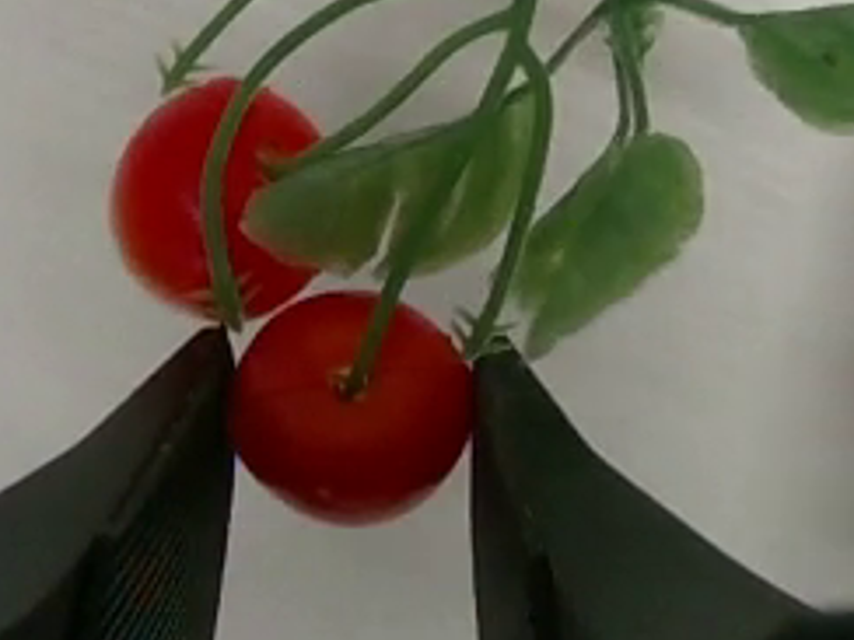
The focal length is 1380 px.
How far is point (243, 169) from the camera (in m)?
0.14
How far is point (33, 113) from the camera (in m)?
0.23
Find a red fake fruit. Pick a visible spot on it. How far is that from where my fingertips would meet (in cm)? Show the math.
Where the fingertips would meet: at (352, 366), depth ~ 14.9 cm
Red fake fruit: at (344, 456), depth ~ 13.2 cm
Ahead = object depth - fingertip depth = 13.2 - 14.9 = -1.7 cm
Right of the fingertips ~ 0.0 cm
Down from the fingertips ~ 0.7 cm
Total distance = sqrt(ahead**2 + right**2 + down**2) = sqrt((-1.7)**2 + 0.0**2 + 0.7**2) = 1.8 cm
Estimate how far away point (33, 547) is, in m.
0.09
